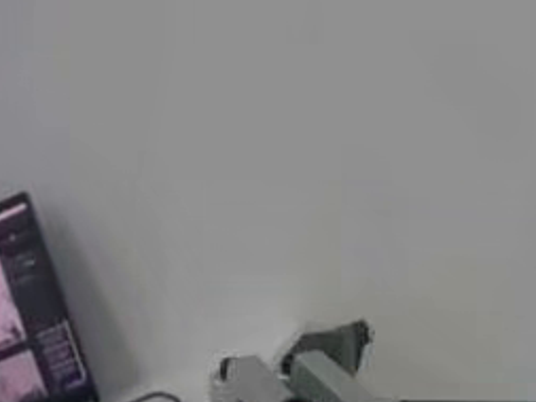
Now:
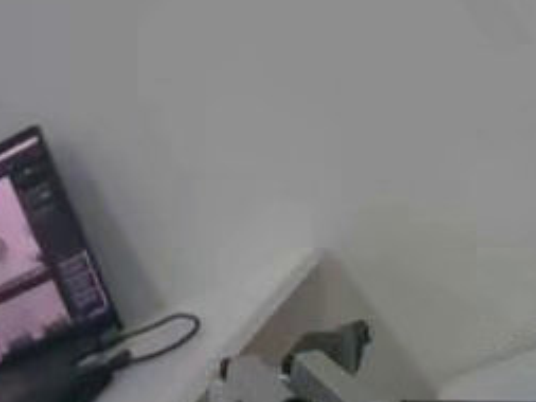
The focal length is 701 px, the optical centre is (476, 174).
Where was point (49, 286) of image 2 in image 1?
[26, 356]
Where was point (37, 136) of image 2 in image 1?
[25, 203]
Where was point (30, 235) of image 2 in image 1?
[11, 303]
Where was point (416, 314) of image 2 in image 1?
[401, 395]
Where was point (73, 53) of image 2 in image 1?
[67, 122]
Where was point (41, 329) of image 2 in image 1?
[14, 399]
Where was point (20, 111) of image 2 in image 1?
[3, 180]
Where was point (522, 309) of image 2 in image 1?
[508, 394]
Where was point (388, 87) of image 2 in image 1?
[381, 168]
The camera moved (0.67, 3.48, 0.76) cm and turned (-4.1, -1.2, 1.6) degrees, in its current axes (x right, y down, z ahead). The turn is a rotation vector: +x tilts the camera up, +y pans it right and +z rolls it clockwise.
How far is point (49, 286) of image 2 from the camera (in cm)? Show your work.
Same point in image 1: (26, 356)
Lens distortion: too large to triangulate
Estimated depth ~ 84.4 cm
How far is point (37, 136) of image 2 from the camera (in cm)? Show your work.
Same point in image 1: (25, 203)
Lens distortion: too large to triangulate
Estimated depth ~ 82.4 cm
